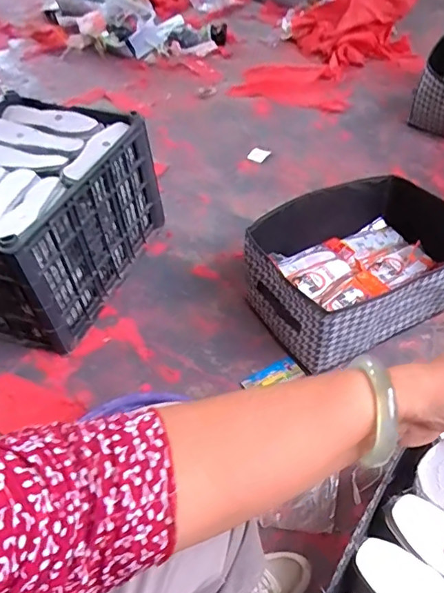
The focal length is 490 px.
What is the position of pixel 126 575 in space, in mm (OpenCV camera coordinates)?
(-58, 167, 279)

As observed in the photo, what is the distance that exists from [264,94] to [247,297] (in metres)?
1.024

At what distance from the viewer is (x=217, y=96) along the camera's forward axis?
1.884 meters

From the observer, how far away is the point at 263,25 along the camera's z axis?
239.7 cm

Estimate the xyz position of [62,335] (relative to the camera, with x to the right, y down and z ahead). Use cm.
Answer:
(-32.6, 8.8, 106.9)

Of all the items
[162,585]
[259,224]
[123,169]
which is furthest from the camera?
[123,169]

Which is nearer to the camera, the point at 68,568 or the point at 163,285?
the point at 68,568

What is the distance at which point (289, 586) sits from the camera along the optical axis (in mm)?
656

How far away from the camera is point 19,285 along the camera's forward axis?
3.182ft

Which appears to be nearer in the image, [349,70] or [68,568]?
[68,568]

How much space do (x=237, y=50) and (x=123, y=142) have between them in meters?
1.233

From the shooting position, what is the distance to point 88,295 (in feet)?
3.798

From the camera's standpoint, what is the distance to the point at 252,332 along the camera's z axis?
1097 millimetres

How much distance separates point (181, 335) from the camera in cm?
112.6

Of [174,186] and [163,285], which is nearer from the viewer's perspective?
[163,285]

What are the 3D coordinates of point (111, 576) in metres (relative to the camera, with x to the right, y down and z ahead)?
(-0.065, 0.163, 0.273)

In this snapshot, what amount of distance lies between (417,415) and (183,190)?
4.235ft

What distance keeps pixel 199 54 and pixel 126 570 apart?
217.5 centimetres

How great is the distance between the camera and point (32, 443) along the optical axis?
269 millimetres

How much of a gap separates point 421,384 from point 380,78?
186.7 centimetres

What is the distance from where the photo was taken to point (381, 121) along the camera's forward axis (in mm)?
1753

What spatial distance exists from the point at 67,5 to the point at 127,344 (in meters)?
1.796

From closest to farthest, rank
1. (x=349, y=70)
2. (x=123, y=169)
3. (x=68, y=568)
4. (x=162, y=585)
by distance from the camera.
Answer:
(x=68, y=568)
(x=162, y=585)
(x=123, y=169)
(x=349, y=70)
